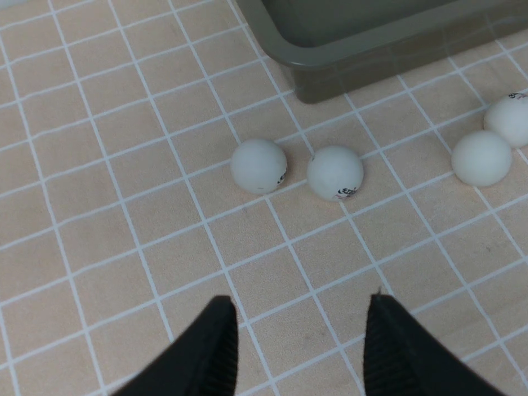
- Let's figure out how wide the white table tennis ball at (335, 168) is. (in centimeters)
- 3.8 centimetres.
